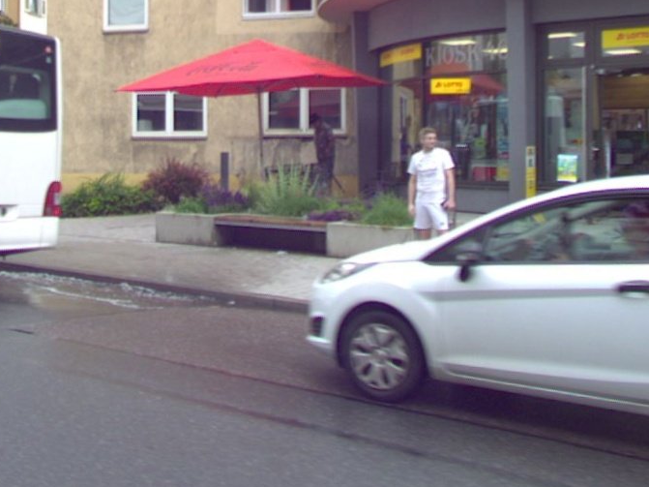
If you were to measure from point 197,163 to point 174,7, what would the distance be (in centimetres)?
374

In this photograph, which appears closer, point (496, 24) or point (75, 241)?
point (75, 241)

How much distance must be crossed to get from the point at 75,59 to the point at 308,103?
12258mm

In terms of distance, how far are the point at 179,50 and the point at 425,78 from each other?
6.67 meters

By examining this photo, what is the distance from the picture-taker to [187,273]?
11.9 meters

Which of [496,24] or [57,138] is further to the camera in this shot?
[496,24]

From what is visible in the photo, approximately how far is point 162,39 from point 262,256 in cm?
1079

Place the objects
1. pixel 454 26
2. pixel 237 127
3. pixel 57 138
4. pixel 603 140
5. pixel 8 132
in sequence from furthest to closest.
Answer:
pixel 237 127 > pixel 454 26 > pixel 603 140 > pixel 57 138 > pixel 8 132

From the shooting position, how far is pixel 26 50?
9817 millimetres

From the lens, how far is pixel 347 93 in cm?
2219

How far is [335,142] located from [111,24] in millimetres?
7346

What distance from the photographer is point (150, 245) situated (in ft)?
49.9

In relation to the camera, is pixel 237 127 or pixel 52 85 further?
pixel 237 127

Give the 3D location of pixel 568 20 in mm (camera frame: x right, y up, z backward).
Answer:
(3738, 3375, -15486)

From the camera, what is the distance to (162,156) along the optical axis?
910 inches

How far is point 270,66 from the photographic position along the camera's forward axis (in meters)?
16.3

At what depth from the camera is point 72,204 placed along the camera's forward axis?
10610mm

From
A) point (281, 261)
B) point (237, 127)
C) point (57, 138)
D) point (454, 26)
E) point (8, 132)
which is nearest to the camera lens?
point (8, 132)

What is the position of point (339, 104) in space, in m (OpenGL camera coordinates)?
(0.36, 3.64, -26.20)

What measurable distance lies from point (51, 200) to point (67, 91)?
1258 mm

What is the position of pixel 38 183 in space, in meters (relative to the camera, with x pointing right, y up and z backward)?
(-3.09, 0.61, -10.13)

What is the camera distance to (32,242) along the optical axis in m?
10.1

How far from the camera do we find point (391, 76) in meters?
19.8
